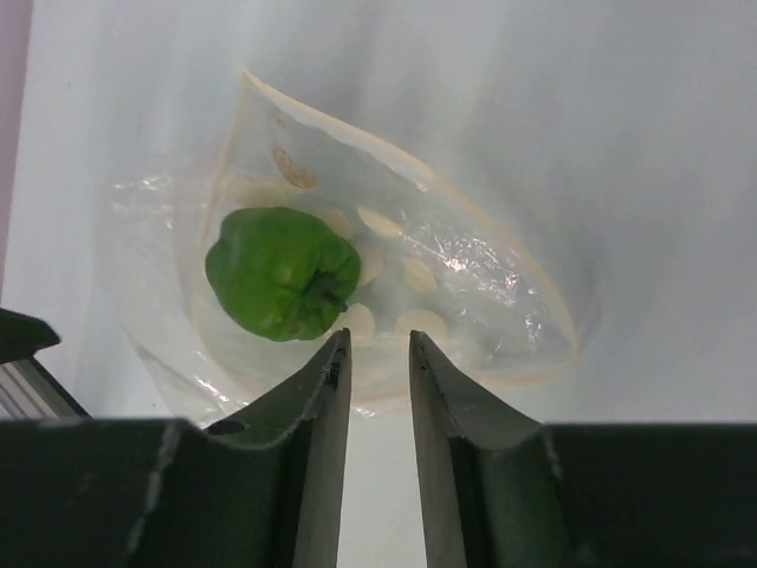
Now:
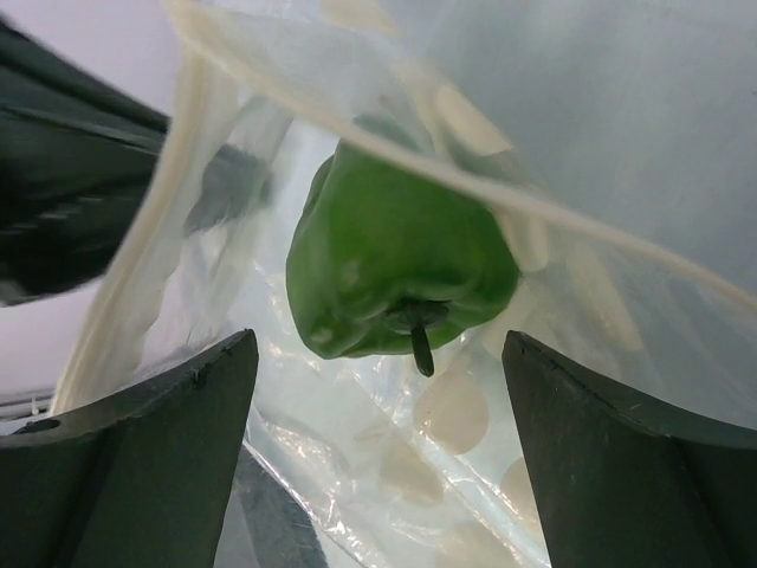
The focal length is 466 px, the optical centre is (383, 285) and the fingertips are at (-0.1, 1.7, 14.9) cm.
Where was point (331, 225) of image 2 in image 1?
[261, 252]
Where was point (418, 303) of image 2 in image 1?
[322, 276]
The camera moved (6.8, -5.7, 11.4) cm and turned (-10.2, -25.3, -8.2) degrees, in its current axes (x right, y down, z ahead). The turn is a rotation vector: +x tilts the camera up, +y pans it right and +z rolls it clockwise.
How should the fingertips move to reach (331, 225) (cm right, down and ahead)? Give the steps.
Match in image 1: (261, 252)
Lens distortion: small
Corrected for the turn = (261, 252) rotated by (10.2, 25.3, 8.2) degrees = (482, 164)
Disparity in x = 482 - 331 = 151 px
Pixels from centre = 482 - 383 = 99 px
Depth = (focal length · move right - pixels from centre · move ahead) / disparity = (466 · 6.8 - 99 · 11.4) / 151 = (3168.8 - 1128.6) / 151 = 2040.2 / 151 = 13.5 cm
Right of the camera = (x - centre x) · depth / focal length = (331 - 383) · 13.5 / 466 = -1.5 cm
Down from the camera = (y - centre y) · depth / focal length = (225 - 285) · 13.5 / 466 = -1.7 cm
From the fingertips = (right, down, depth) - fingertips = (-1.5, -1.7, 13.5) - (-0.1, 1.7, 14.9) = (-1.4, -3.4, -1.4) cm
Would closing now pinch that exact spot? no
